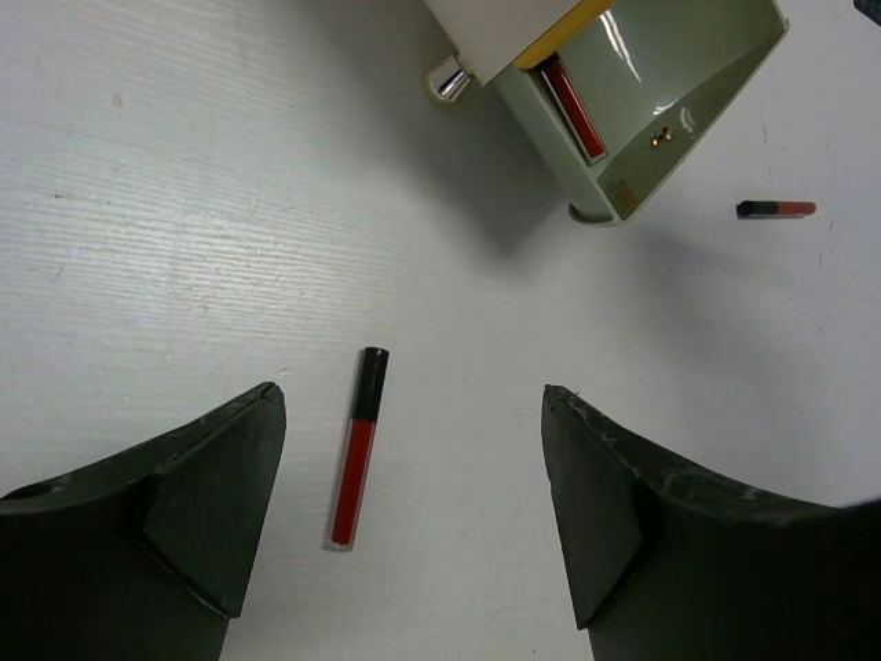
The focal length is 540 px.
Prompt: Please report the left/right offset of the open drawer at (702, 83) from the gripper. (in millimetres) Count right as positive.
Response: 185

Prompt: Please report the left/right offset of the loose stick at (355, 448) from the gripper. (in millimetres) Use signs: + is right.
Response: -33

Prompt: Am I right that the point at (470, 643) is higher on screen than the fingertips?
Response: no

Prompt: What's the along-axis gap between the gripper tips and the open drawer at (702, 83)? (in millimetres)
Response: 277

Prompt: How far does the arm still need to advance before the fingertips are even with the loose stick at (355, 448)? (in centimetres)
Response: 4.9

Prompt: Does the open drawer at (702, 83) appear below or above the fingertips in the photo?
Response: above

